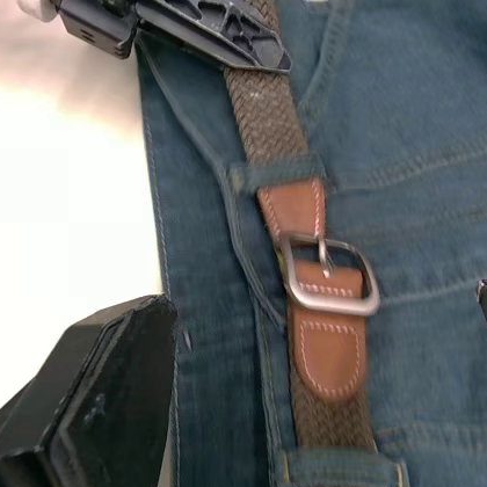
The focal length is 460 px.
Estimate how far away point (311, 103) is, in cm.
22.5
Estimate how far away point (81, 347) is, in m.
0.07
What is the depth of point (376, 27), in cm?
25.2
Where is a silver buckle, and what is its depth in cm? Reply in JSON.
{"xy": [333, 304], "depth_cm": 15.9}
